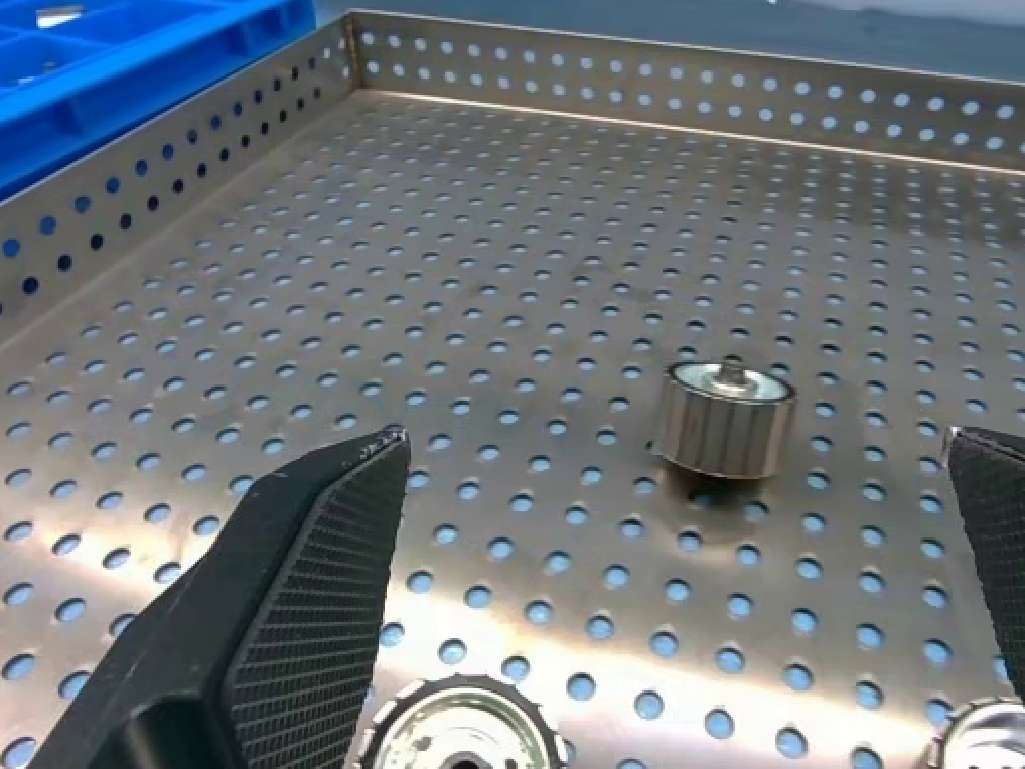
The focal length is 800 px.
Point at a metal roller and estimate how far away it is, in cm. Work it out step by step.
Position in the image: (725, 413)
Edge pixels: (661, 403), (786, 434)
Span in the image = sqrt((786 - 661)**2 + (434 - 403)**2) = 129 px
Physical span ~ 3.4 cm
Depth = focal length * physical span / span in the image = 800 * 3.4 / 129 = 21.1 cm
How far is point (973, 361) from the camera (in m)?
0.275
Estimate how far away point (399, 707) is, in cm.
14.3
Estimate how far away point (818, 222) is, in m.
0.347
